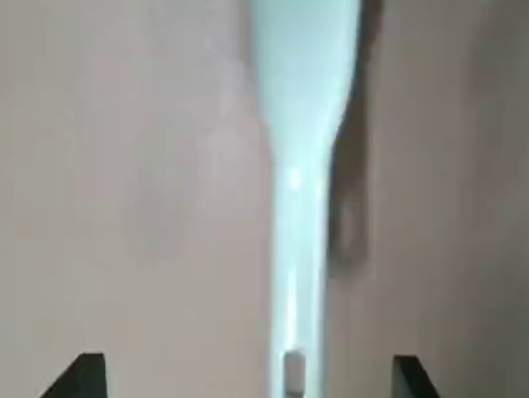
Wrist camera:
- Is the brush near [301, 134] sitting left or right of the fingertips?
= right
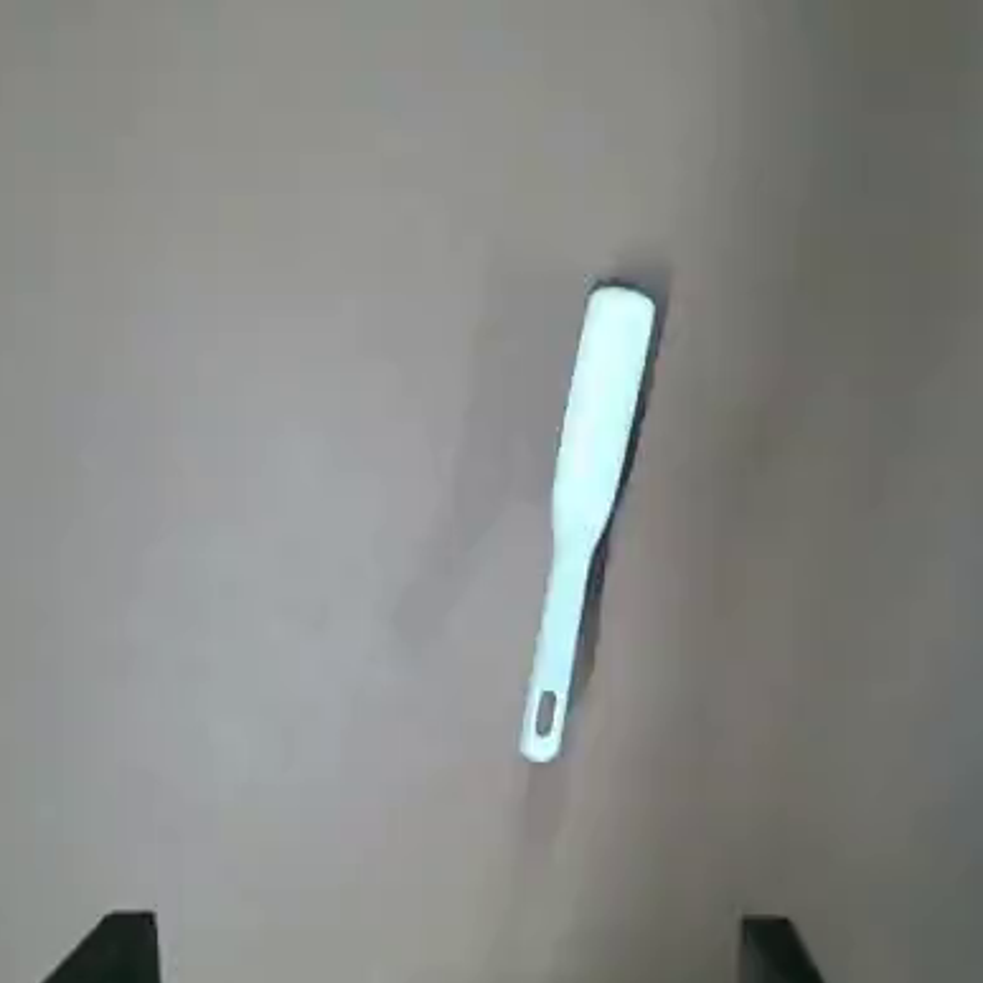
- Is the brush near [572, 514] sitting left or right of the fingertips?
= right
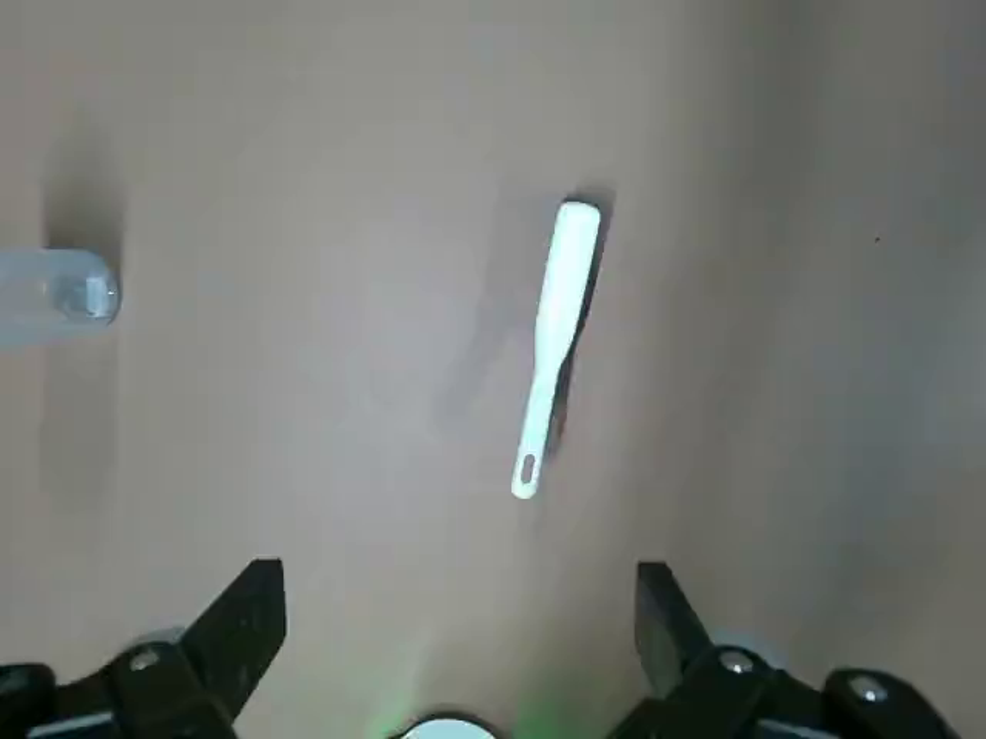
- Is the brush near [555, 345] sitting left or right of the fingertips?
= right
